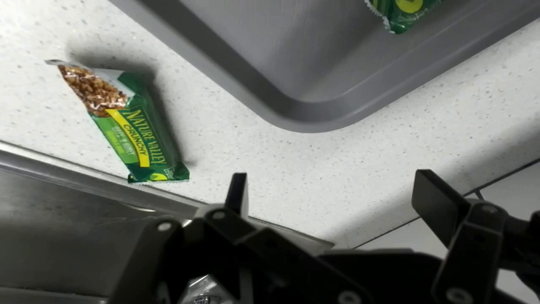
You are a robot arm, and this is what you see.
A straight line from the green granola bar at pixel [141, 133] to the spot at [375, 23] would be 18.0 cm long.
Straight-line distance, the spot at [208, 94] to the spot at [243, 235]: 15.7 cm.
From the lens, the green granola bar at pixel [141, 133] is about 22.8 cm away.
Measured point to point, the spot at [13, 120] and the spot at [81, 165] are 6.4 cm apart.
The distance from the camera to the spot at [81, 165] comes out to 28.6 cm.
The photo places the spot at [415, 61] at a depth of 21.4 cm.
